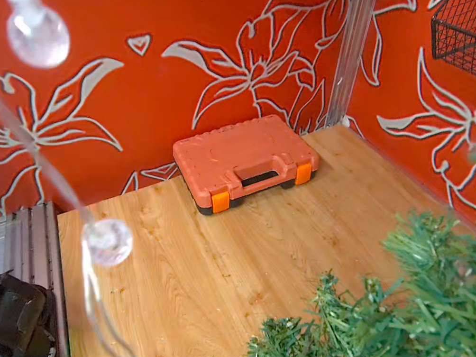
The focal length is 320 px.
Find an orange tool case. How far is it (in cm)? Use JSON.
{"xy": [248, 156], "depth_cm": 66.4}
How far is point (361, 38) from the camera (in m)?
0.723
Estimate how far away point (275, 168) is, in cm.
65.8
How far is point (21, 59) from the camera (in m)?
0.506
